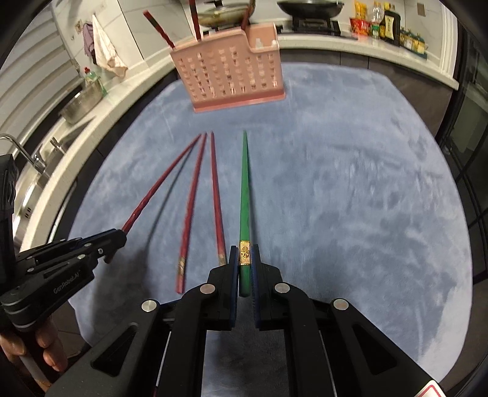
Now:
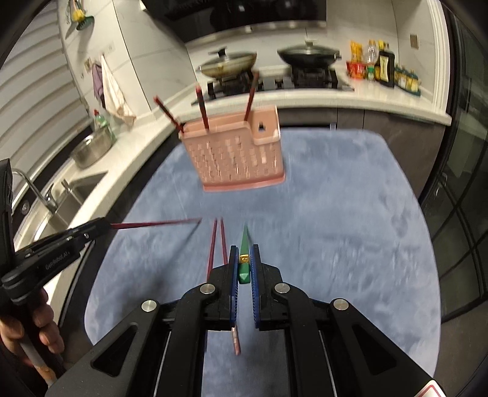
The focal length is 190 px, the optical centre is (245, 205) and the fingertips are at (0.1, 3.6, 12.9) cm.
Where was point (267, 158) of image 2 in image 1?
[265, 70]
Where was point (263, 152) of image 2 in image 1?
[260, 63]
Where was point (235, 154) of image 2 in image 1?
[229, 66]
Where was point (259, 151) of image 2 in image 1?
[256, 61]
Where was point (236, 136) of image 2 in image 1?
[231, 45]
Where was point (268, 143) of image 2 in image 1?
[266, 52]
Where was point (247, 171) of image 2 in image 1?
[243, 85]
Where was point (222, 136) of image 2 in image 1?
[215, 45]
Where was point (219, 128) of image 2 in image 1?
[212, 37]
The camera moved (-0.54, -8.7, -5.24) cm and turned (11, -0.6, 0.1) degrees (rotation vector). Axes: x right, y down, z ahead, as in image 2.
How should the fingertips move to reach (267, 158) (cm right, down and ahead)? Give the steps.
Match in image 1: (265, 70)
Lens distortion: too large to triangulate
Depth by eye ≈ 35.1 cm
Right of the camera ≈ 4.2 cm
Down from the camera ≈ -9.0 cm
From the fingertips = (right, down, depth) − fingertips = (4.2, -9.0, 35.1) − (0.1, 3.6, 12.9) = (4.1, -12.6, 22.2) cm
Between the fingers? no
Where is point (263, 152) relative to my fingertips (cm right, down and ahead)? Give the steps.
Match in image 1: (260, 63)
Lens distortion: too large to triangulate
Depth by eye ≈ 34.1 cm
Right of the camera ≈ 3.3 cm
Down from the camera ≈ -9.7 cm
From the fingertips = (right, down, depth) − fingertips = (3.3, -9.7, 34.1) − (0.1, 3.6, 12.9) = (3.2, -13.3, 21.2) cm
Between the fingers? no
